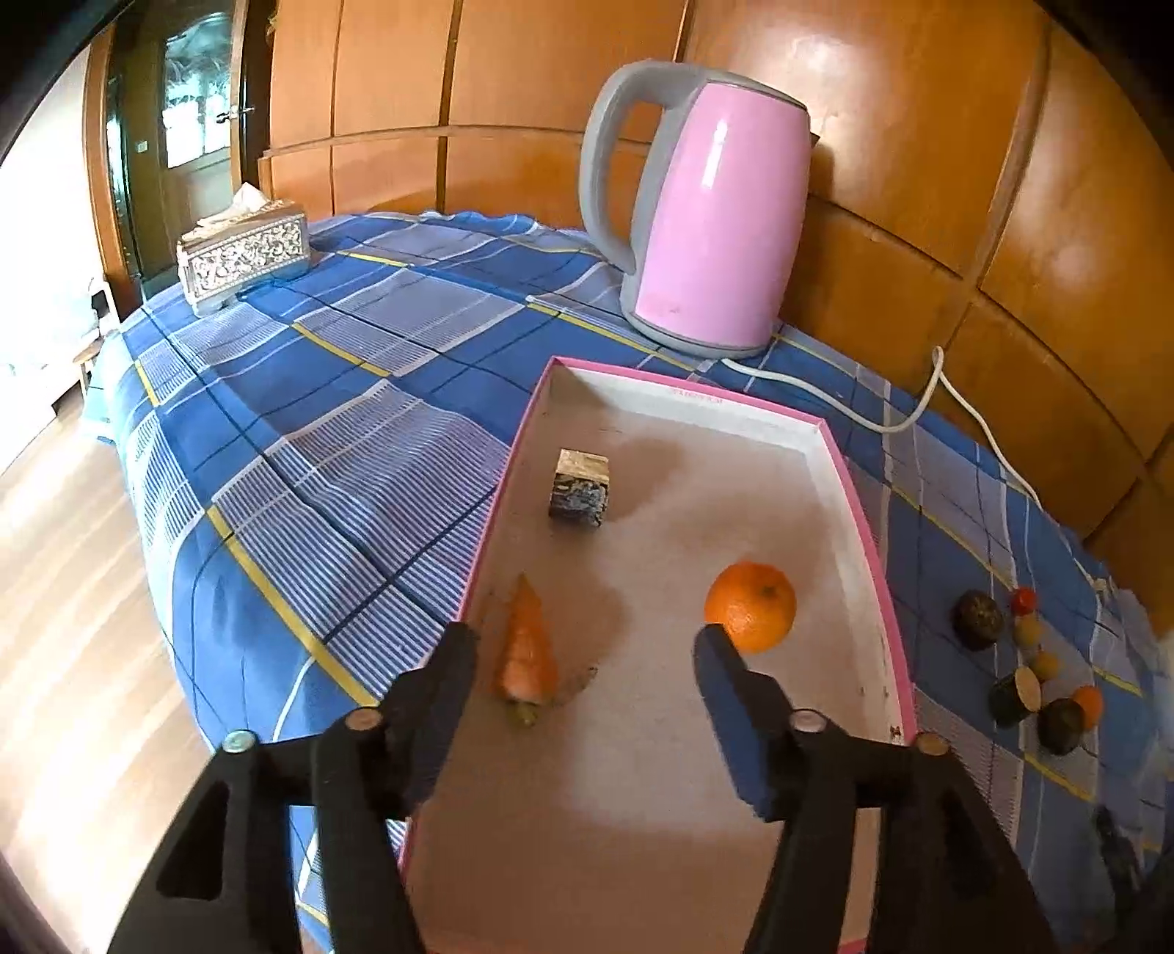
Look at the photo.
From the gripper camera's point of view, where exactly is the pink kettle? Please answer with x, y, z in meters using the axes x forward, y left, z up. 0.294, -0.094, 0.189
